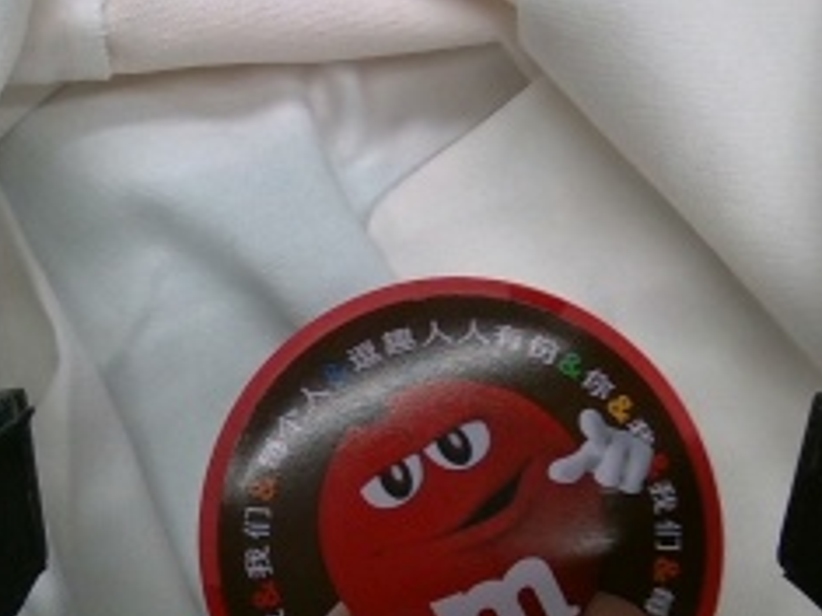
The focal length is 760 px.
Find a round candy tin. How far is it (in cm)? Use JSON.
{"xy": [459, 512], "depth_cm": 9.1}
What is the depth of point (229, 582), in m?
0.092
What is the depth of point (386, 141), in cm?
18.3
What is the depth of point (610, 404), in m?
0.093
